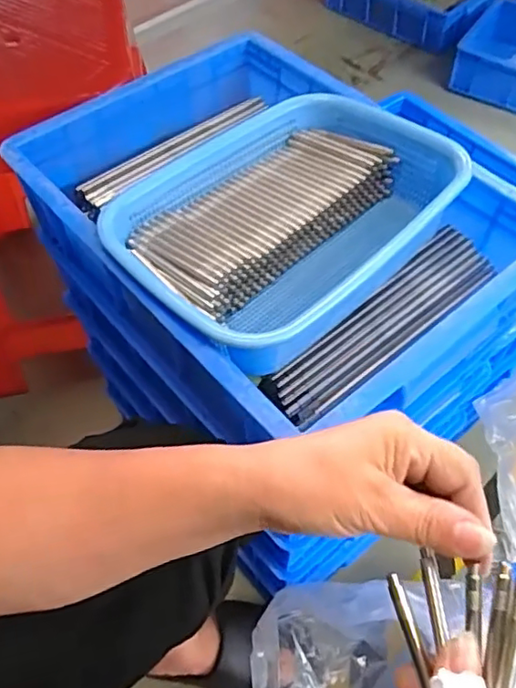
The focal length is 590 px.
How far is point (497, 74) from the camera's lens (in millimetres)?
1376

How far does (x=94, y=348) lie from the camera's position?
0.784 meters

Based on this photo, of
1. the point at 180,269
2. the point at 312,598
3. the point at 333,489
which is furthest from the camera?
the point at 312,598

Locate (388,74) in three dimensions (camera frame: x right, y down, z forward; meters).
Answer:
(0.338, -0.695, 1.532)

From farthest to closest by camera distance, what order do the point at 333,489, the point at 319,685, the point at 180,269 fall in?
the point at 319,685 → the point at 180,269 → the point at 333,489

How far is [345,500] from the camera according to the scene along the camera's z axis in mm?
280

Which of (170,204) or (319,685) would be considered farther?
(319,685)

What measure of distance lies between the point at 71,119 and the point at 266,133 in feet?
0.600

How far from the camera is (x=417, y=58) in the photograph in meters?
1.500

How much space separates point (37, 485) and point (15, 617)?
92 millimetres

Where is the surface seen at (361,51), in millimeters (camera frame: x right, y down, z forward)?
(278, -784, 1594)

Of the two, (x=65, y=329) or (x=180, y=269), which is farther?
(x=65, y=329)

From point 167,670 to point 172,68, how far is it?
646 millimetres

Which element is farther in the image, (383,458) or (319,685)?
(319,685)

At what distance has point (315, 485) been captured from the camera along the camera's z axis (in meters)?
0.285

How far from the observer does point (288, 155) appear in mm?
572

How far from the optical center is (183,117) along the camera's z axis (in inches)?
25.01

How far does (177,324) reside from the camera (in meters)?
0.417

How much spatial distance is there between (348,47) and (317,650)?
4.868 feet

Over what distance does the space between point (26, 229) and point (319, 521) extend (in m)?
1.071

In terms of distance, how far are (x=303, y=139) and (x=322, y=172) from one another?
0.048 metres

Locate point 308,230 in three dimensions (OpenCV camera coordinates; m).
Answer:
(0.045, -0.101, 0.525)

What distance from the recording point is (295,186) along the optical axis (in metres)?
0.548
